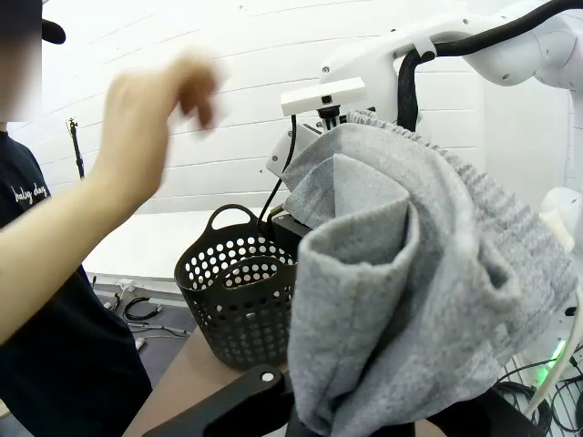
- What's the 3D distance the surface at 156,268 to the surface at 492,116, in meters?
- 1.7 m
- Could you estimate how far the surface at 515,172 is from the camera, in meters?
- 1.5 m
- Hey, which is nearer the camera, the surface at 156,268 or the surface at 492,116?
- the surface at 156,268
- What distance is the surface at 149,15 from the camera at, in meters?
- 1.5 m
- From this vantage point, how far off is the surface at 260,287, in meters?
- 0.5 m
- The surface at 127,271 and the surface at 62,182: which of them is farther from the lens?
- the surface at 62,182
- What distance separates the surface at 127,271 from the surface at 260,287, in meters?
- 0.7 m
